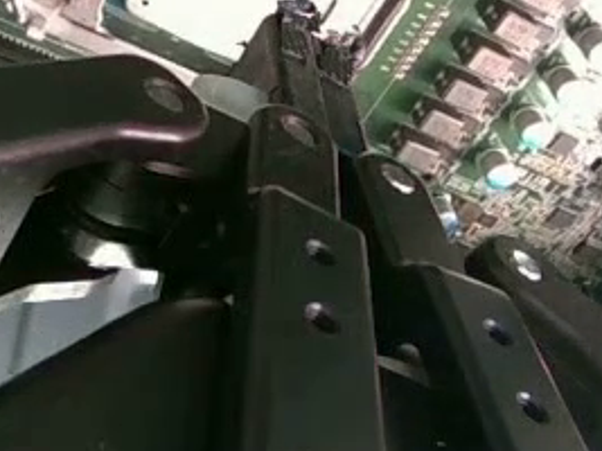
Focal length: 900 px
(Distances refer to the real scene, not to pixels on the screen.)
[INFO] Distance (pixel (411,129), pixel (346,388)): 161 mm
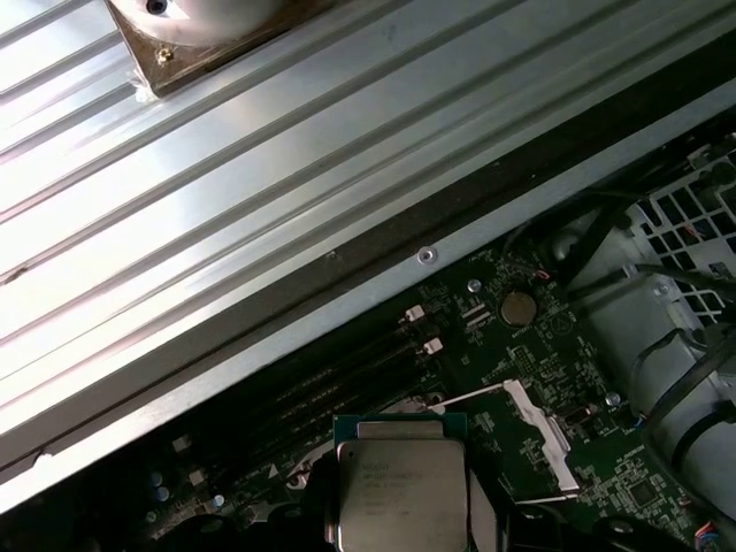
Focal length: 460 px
[INFO] Distance (pixel (368,370), pixel (30,140)): 278 mm
